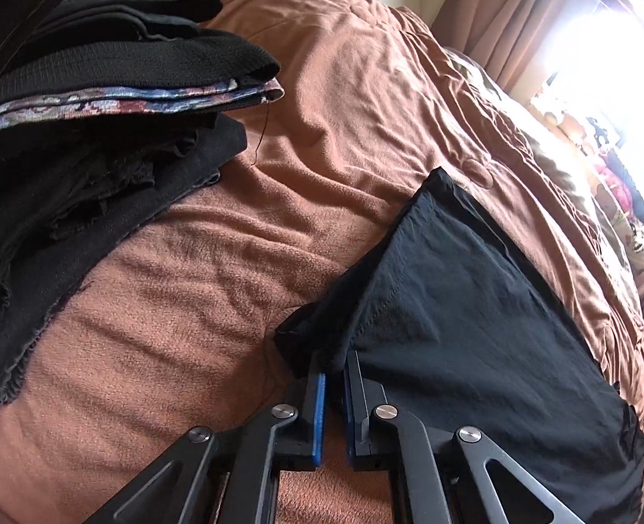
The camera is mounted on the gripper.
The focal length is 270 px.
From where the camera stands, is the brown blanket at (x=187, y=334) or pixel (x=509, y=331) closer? the brown blanket at (x=187, y=334)
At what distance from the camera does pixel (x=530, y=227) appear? about 31.0 cm
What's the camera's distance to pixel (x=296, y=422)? about 6.9 cm
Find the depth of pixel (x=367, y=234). about 19.9 cm
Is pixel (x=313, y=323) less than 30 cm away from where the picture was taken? yes
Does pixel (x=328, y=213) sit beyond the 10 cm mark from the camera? yes
